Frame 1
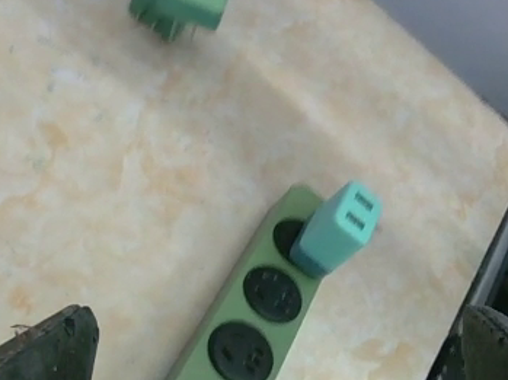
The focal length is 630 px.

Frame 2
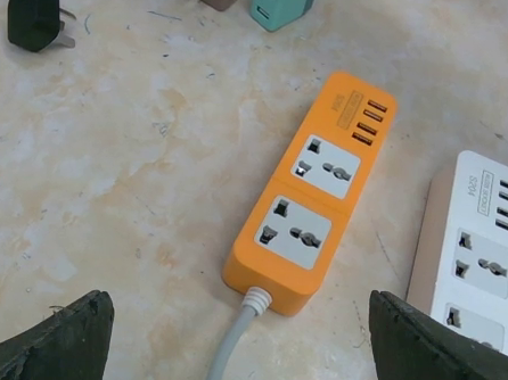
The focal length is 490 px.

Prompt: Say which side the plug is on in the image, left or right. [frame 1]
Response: right

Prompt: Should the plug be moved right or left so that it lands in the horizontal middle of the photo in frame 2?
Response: right

